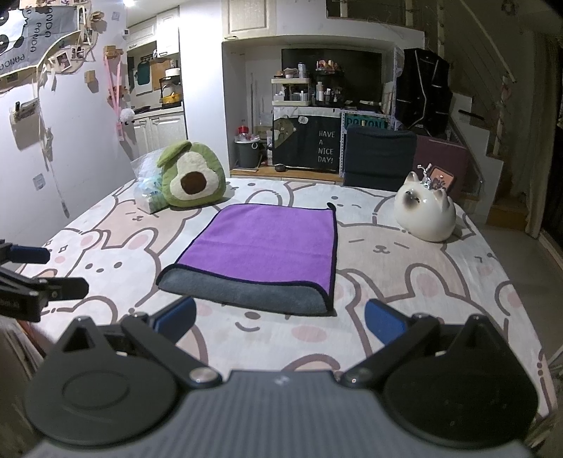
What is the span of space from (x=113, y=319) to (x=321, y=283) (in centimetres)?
36.5

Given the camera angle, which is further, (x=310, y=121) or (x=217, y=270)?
(x=310, y=121)

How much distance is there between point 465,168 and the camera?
67.49 inches

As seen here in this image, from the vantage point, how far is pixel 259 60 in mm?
2203

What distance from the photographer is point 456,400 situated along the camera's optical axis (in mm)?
40

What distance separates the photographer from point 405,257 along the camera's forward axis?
493mm

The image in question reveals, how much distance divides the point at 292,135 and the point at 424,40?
1.48 metres

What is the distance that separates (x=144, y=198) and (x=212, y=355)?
51.0 centimetres

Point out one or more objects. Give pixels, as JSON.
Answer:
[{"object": "clear plastic tissue pack", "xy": [150, 190]}]

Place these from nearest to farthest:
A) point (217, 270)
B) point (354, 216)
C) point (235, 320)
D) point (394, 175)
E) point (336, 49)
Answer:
1. point (235, 320)
2. point (217, 270)
3. point (354, 216)
4. point (394, 175)
5. point (336, 49)

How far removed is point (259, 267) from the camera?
473 millimetres

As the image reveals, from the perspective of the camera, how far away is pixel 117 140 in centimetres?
110.6

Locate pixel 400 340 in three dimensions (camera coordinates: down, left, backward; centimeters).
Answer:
(3.1, -3.7, -7.0)

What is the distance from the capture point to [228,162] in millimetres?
2412

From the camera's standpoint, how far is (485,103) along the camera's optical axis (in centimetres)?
151.3

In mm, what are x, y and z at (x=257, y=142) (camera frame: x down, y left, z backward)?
(-920, 232, -2390)

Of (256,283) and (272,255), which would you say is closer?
(256,283)

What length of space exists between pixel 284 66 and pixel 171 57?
1.23 m
